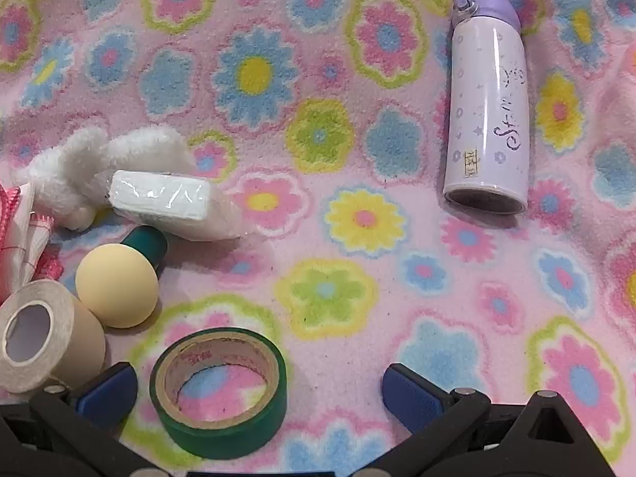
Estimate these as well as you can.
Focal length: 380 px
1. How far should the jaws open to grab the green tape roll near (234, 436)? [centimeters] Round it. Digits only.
5
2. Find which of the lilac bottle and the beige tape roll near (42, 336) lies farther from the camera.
lilac bottle
